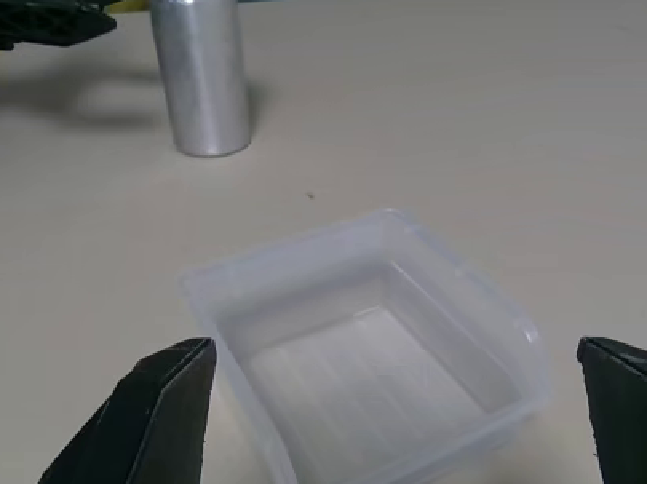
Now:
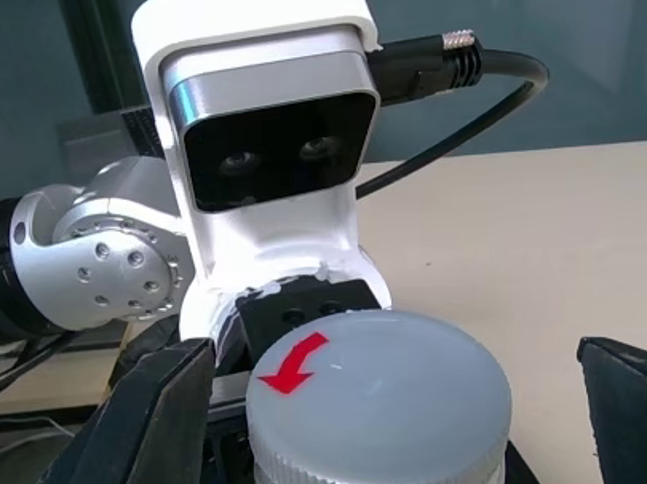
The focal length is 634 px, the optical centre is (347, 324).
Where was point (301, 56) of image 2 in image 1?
out of view
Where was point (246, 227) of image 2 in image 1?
out of view
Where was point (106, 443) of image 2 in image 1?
on the gripper
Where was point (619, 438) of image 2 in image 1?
on the gripper
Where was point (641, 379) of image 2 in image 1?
on the gripper
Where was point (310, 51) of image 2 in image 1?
out of view
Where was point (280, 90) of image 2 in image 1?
out of view
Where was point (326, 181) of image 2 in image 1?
out of view
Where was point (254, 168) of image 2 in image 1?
out of view
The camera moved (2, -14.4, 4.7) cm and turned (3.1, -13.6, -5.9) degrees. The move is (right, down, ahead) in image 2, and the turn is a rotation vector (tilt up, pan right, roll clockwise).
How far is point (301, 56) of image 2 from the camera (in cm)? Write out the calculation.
In image 1: out of view, so can't triangulate
Depth ≈ 14.5 cm
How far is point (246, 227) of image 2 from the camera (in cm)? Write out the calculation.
In image 1: out of view, so can't triangulate
Depth ≈ 18.0 cm
